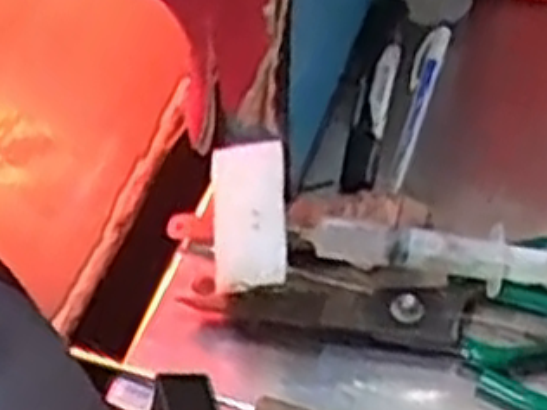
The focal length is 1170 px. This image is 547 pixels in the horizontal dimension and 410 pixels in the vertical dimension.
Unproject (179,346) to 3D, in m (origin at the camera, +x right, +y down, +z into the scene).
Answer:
(-0.040, 0.061, 0.503)

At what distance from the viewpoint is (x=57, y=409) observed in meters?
0.370

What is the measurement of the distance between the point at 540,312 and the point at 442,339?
0.050m

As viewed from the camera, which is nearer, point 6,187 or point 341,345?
point 341,345

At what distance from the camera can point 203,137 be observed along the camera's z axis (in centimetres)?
52.4

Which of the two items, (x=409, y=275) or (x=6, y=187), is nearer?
(x=409, y=275)

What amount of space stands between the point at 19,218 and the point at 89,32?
312 millimetres

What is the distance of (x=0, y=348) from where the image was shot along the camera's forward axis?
1.241 ft

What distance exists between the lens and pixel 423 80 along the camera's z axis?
2.018ft

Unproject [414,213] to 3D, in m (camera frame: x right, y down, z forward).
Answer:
(0.061, 0.004, 0.506)

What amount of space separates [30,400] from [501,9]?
1.363ft

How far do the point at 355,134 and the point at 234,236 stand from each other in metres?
0.134

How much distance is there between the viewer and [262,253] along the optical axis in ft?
1.527

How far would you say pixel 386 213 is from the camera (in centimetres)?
50.9

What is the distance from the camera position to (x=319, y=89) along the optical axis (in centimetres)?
58.5

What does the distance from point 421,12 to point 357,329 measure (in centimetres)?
22.8

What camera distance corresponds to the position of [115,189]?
23.42 inches

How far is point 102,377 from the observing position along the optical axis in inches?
19.62

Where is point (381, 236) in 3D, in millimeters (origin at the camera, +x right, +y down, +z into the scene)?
(46, 13, 499)

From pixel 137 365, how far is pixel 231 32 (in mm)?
143
